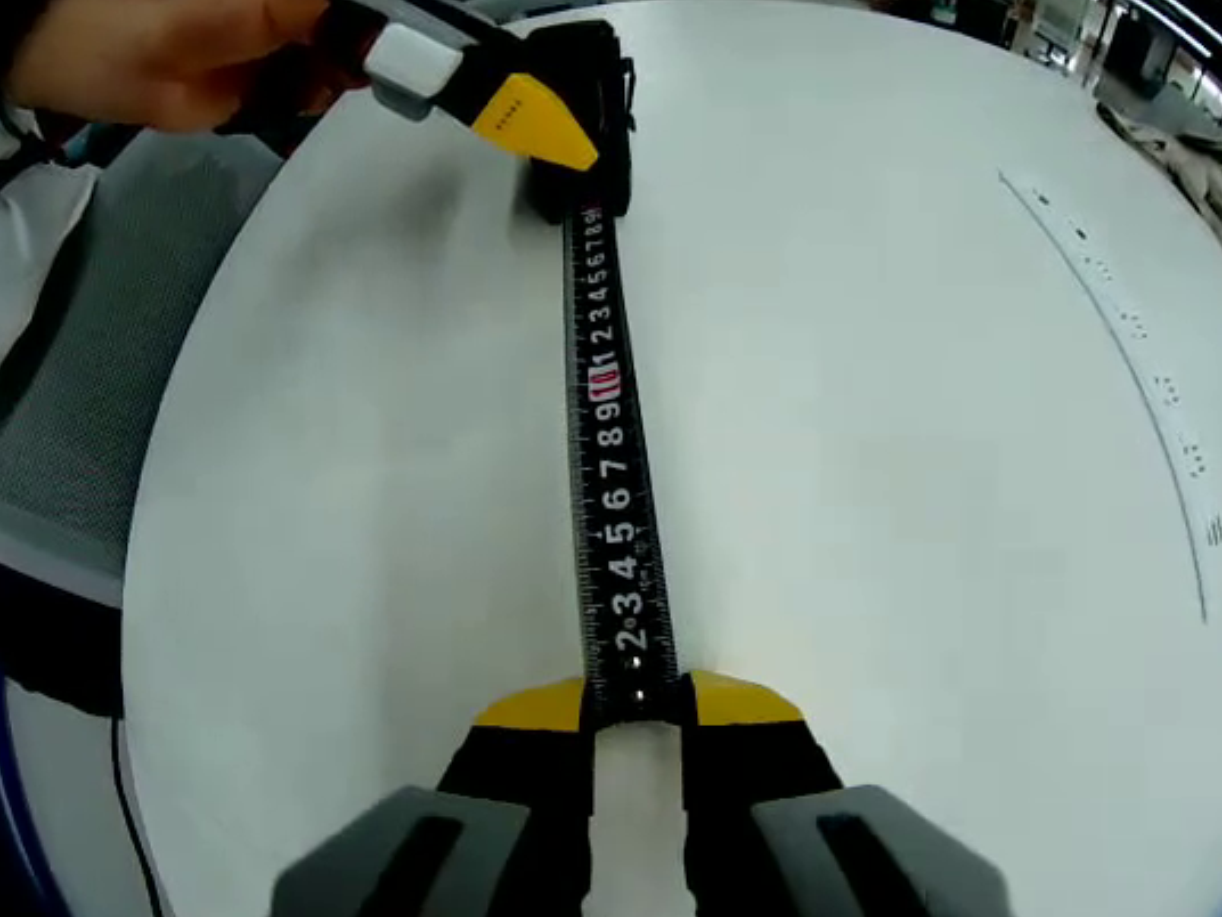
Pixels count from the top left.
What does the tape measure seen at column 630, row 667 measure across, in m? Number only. 0.022
